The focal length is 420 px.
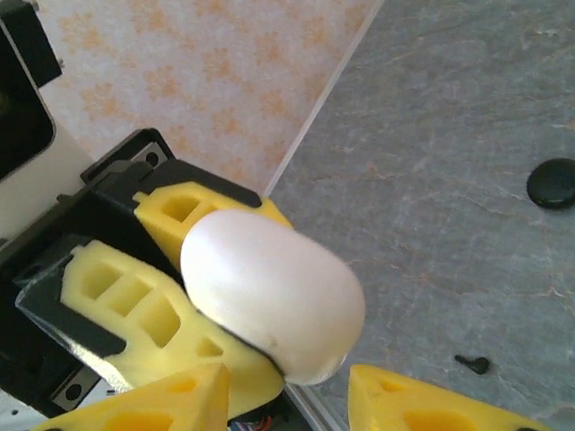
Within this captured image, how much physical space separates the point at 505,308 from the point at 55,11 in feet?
2.08

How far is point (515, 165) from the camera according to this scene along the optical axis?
0.43 m

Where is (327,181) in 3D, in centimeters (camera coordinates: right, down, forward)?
(5.9, -5.0, 62.4)

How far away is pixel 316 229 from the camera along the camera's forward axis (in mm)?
604

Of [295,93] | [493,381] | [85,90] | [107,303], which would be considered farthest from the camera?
[295,93]

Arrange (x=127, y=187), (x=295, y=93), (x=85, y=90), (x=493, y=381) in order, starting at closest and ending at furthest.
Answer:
1. (x=127, y=187)
2. (x=493, y=381)
3. (x=85, y=90)
4. (x=295, y=93)

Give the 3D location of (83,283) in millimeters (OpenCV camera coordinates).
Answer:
(-54, 18, 109)

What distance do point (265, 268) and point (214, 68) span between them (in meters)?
0.65

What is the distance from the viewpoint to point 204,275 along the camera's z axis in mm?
91

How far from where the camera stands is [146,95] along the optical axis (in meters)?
0.64

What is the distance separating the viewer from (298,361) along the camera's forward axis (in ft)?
0.29

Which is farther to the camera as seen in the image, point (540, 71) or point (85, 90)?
point (85, 90)

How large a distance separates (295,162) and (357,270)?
243mm

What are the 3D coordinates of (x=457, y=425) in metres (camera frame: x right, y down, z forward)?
(0.029, 0.035, 0.069)

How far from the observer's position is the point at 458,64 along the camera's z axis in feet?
1.73

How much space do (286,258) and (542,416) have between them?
1.188 ft

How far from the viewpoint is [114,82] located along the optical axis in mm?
607

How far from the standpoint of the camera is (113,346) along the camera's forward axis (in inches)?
3.80

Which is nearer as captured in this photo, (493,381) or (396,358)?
(493,381)

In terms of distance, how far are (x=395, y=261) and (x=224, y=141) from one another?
385mm

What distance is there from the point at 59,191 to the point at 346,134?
1.724 feet

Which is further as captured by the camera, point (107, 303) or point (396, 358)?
point (396, 358)

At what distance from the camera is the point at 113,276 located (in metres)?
0.11
